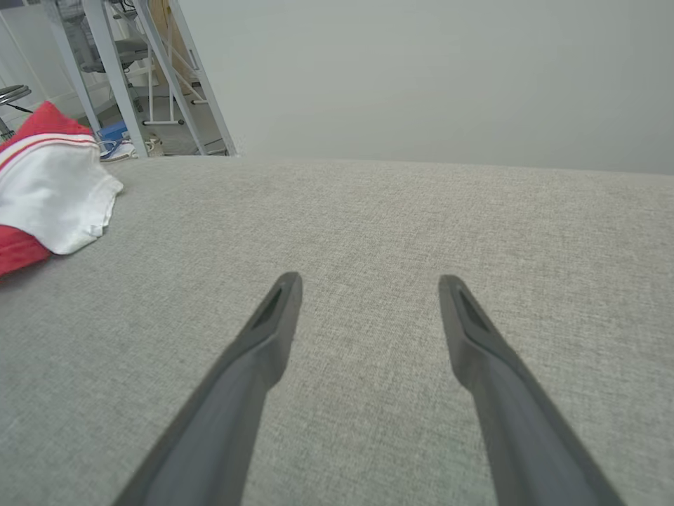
How far into the scene is the point at [441, 270], counting from the camera? Reply in plain English. Answer: I'd estimate 0.182 m.
I want to know how far the point at [516, 319] is from the camera. Reply in plain English. Answer: Approximately 0.149 m.
Please estimate how far the point at [596, 348] lies from the point at [416, 252]. Reply in plain English. Answer: About 0.097 m apart.
What is the depth value of the point at [416, 252]? Reply in plain English. Answer: The camera is 0.199 m from the point at [416, 252].
Which is at less depth: the point at [45, 457] or the point at [596, 348]? Reply in plain English. Answer: The point at [596, 348] is closer to the camera.
